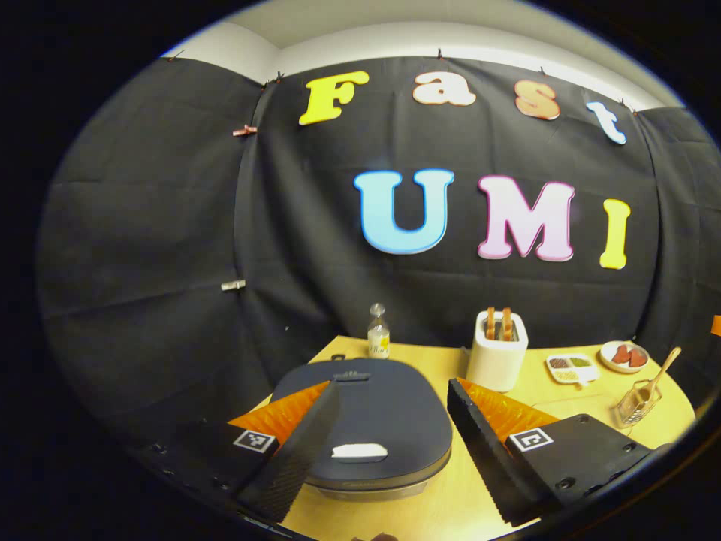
Relative to the camera, the spot at pixel (550, 307) is deeper than the spot at pixel (452, 412) by 498 mm.
Looking through the camera, the spot at pixel (245, 159) is about 869 mm away.
The spot at pixel (458, 155) and the spot at pixel (305, 321) sit about 889 mm from each other.
Of the spot at pixel (305, 321) and the spot at pixel (458, 155), the one sitting further away is the spot at pixel (305, 321).
From the viewpoint of this photo, the spot at pixel (393, 222) is 765 mm away.
